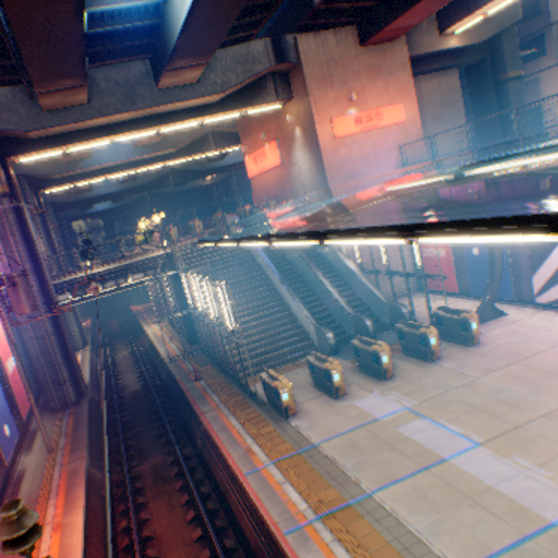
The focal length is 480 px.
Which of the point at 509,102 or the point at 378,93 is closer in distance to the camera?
the point at 378,93

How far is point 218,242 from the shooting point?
13295 mm

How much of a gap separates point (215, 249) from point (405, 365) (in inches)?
537

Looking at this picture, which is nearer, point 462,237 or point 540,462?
point 462,237

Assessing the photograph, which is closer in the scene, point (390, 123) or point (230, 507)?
point (230, 507)

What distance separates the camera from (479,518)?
10026 millimetres

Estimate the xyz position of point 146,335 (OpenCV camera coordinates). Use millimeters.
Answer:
(-11121, 4760, 38812)

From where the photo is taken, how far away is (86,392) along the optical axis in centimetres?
2430

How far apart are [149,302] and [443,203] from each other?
128ft

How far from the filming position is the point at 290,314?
24320 mm

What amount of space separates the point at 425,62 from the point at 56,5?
23559 millimetres

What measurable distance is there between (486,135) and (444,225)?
105 ft

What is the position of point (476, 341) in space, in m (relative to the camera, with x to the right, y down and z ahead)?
(7.58, 2.50, 19.30)

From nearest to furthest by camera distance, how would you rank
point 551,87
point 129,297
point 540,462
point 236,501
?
point 540,462 < point 236,501 < point 551,87 < point 129,297

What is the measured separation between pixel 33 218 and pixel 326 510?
104ft

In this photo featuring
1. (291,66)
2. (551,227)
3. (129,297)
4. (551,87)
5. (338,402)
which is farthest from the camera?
(129,297)

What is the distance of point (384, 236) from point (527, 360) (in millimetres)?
13463

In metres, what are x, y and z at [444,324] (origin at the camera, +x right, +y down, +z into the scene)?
(6.66, 1.94, 20.15)

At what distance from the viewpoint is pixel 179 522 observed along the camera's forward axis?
13932 mm

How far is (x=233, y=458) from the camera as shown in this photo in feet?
48.0

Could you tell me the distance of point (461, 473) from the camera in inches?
457

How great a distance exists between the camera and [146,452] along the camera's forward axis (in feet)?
62.5

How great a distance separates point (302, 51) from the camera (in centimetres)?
2575
